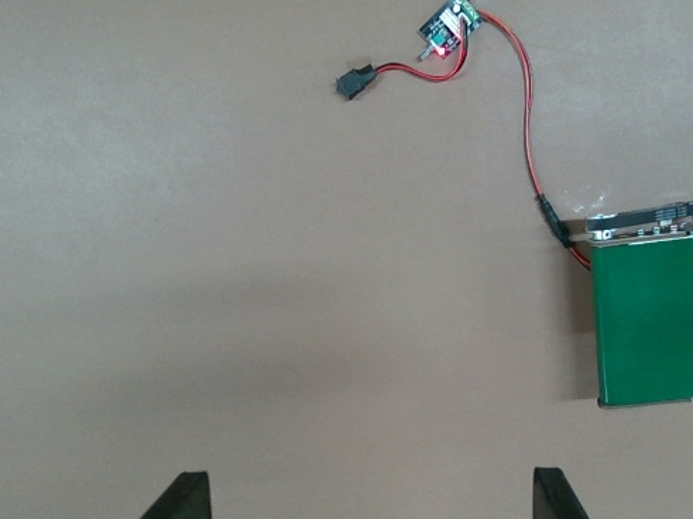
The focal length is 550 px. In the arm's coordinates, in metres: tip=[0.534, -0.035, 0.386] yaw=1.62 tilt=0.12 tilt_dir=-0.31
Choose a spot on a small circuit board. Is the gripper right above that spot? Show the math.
Small circuit board: pixel (441, 30)
Spot straight below the gripper: (416, 258)
Offset right in the picture ≈ 0.028 m
Offset up in the picture ≈ 0.214 m
Picture right, in the arm's axes = (cos(yaw), sin(yaw)) = (cos(1.62), sin(1.62)) = (-0.049, 0.999)
Picture up, in the arm's axes = (-sin(yaw), cos(yaw)) = (-0.999, -0.049)
Move = offset right × picture right + offset up × picture up = 0.028 × (-0.049, 0.999) + 0.214 × (-0.999, -0.049) = (-0.215, 0.017) m
Goal = tip + move = (0.534, -0.035) + (-0.215, 0.017) = (0.319, -0.018) m
Length of the move = √((-0.215)² + 0.017²) = 0.216 m
Lined up (within 0.02 m)? 0.216 ≥ 0.02, so no
